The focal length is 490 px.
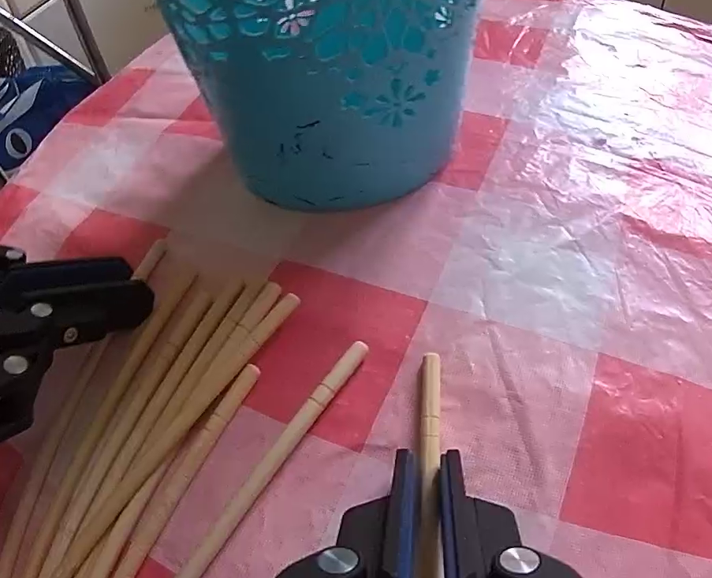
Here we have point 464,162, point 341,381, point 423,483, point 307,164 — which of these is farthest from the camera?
point 464,162

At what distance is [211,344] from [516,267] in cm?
10.7

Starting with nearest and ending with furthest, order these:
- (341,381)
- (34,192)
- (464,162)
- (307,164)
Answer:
(341,381) < (307,164) < (464,162) < (34,192)

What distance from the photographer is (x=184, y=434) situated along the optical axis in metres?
0.14

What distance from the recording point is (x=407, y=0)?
125 millimetres

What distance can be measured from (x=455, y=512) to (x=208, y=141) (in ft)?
0.68

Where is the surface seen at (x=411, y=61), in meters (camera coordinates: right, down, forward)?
(0.015, -0.073, 0.144)

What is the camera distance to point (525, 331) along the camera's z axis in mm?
145

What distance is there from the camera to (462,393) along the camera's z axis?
0.14 meters

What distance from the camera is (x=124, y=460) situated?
137mm

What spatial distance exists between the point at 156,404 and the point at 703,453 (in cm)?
17.3

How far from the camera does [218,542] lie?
0.12m

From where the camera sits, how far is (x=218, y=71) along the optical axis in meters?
0.15

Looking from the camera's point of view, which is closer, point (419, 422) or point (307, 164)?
point (419, 422)

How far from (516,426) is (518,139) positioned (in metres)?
0.13

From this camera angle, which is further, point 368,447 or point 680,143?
point 680,143

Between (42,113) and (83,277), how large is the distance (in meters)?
0.64

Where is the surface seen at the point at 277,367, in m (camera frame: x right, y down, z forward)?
(-0.025, 0.024, 0.151)

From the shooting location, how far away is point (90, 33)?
0.49 meters

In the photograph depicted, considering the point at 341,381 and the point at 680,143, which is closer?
the point at 341,381

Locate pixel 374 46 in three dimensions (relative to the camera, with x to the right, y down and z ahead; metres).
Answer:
(0.003, -0.074, 0.135)

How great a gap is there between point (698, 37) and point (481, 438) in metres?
0.34

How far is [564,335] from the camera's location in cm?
14.2
